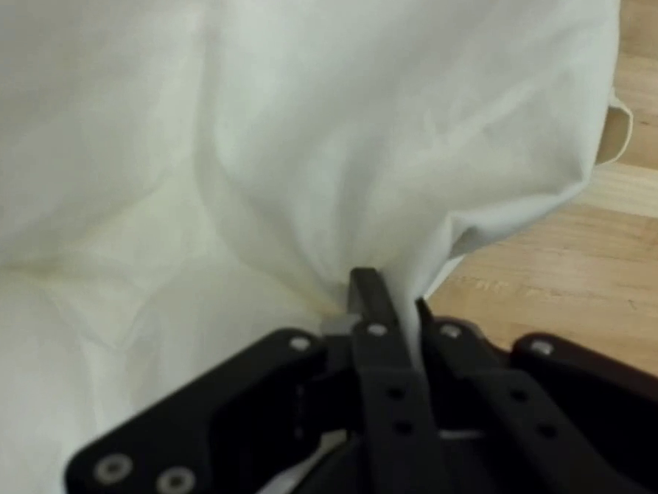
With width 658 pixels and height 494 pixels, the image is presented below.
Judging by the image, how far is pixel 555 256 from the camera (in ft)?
1.080

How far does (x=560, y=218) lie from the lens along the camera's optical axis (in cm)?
31.8

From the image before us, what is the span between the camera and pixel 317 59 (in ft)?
0.640

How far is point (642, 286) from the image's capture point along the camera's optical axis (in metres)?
0.351

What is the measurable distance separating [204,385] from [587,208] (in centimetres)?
27.9

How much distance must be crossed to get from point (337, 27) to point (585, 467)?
0.162 metres

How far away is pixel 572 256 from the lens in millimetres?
331

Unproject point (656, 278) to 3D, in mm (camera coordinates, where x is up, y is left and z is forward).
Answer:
(-19, -200, 349)

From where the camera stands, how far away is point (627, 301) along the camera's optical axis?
355 millimetres

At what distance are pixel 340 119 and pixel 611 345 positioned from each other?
0.274 metres

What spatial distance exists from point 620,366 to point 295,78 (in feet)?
0.451

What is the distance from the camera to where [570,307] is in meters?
0.349

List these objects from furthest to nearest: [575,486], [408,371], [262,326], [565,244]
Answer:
[565,244] > [262,326] > [408,371] > [575,486]

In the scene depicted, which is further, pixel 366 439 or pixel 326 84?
pixel 326 84

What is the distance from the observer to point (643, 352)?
37.6 centimetres

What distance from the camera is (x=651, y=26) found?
0.910ft

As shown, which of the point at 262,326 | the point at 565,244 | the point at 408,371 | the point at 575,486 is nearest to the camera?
the point at 575,486

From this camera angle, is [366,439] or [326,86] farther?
[326,86]

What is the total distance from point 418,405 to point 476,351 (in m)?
0.032

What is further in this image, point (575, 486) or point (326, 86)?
point (326, 86)

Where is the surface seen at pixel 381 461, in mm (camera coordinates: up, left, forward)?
(-30, -7, 78)

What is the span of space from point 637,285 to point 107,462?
35.0cm

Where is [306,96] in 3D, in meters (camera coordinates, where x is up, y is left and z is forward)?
(0.055, 0.008, 0.196)
